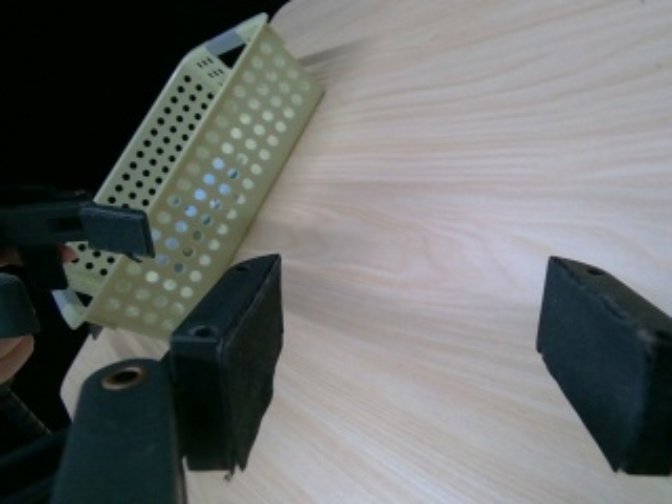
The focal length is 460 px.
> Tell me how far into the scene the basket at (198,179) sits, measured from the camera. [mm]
374
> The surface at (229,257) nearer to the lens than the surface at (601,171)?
No
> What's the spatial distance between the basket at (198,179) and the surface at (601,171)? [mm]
291
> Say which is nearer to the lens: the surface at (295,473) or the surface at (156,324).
surface at (295,473)
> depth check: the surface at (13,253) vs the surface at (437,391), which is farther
surface at (13,253)
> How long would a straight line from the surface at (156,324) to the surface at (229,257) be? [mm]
80
